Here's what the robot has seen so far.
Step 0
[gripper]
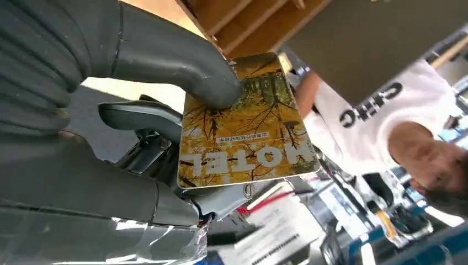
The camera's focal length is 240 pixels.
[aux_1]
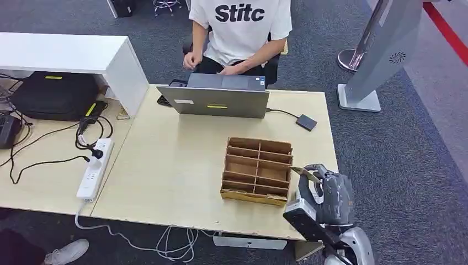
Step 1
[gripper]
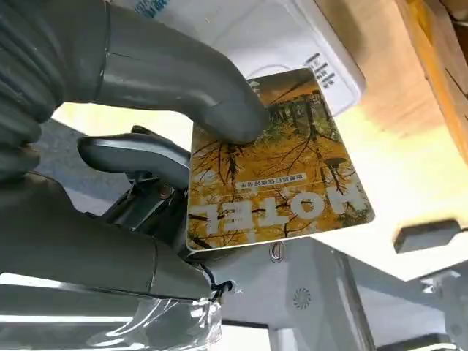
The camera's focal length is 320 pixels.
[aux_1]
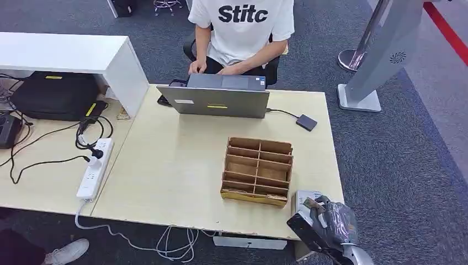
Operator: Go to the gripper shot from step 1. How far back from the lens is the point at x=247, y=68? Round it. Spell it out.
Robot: Sixteen centimetres
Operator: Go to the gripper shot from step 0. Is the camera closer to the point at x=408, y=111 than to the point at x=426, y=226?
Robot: Yes
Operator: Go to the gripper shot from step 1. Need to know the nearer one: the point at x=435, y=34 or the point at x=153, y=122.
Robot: The point at x=435, y=34
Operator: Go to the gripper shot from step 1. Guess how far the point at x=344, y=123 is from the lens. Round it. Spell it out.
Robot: Twenty-two centimetres
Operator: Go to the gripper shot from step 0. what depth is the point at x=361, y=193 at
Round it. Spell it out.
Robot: One hundred sixty-six centimetres
